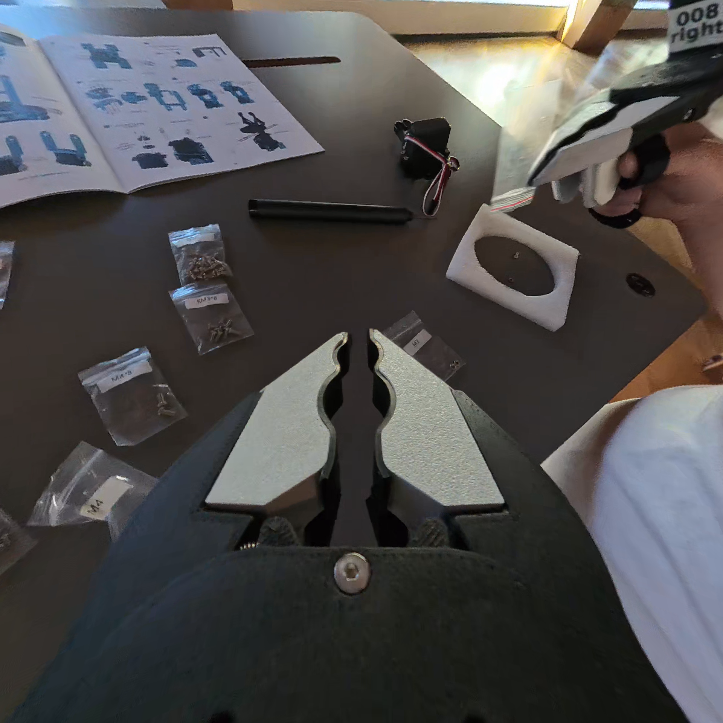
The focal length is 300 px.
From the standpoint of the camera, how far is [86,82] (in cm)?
32.6

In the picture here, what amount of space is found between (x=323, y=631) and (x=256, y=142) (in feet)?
1.385

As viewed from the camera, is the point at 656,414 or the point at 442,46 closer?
the point at 656,414

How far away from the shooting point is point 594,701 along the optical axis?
0.125ft

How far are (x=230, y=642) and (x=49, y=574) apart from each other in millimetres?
185

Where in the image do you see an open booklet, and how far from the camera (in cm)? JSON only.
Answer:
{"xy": [156, 109], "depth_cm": 32.9}

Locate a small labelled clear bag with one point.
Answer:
[426,352]

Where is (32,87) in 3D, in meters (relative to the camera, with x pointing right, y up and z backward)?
(-0.318, 0.265, -0.294)

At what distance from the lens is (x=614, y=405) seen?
278mm

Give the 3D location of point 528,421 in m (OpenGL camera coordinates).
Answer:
(0.132, -0.047, -0.238)

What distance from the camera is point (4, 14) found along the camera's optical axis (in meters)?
0.361

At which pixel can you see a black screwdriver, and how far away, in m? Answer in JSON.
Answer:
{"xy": [328, 211], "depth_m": 0.290}

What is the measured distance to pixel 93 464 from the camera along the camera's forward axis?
6.11 inches

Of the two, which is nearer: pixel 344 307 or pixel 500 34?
pixel 344 307

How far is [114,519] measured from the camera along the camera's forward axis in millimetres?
153

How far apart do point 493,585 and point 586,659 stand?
0.013 m

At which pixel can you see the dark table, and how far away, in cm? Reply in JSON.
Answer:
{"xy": [352, 273], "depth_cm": 27.5}

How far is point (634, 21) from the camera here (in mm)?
4937

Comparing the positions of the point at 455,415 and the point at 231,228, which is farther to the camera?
the point at 231,228

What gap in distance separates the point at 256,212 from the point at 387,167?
18.1cm

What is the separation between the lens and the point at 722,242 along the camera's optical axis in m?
0.281
